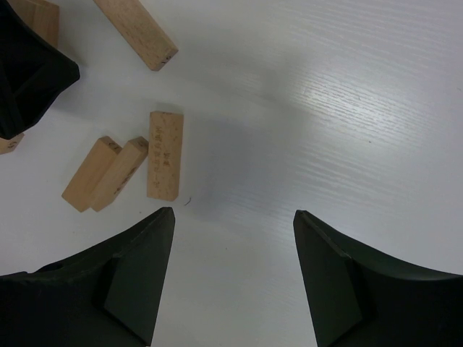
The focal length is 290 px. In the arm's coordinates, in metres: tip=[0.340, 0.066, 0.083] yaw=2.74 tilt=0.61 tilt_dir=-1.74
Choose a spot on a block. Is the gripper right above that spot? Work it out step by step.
Block: pixel (166, 126)
Where the gripper would land: (251, 172)
Offset right in the image: about -0.068 m
Offset up in the image: about 0.040 m
Image right, in the arm's axes = (cos(yaw), sin(yaw)) = (cos(2.74), sin(2.74)) = (-0.920, 0.391)
Image up, in the arm's axes = (-sin(yaw), cos(yaw)) = (-0.391, -0.920)
Move = offset right * image right + offset up * image up = -0.068 * (-0.920, 0.391) + 0.040 * (-0.391, -0.920) = (0.047, -0.063) m
Target = tip + move = (0.340, 0.066) + (0.047, -0.063) = (0.387, 0.003) m
Length of the move = sqrt(0.047^2 + (-0.063)^2) = 0.079 m
Lined up (within 0.02 m)? 0.079 >= 0.02, so no
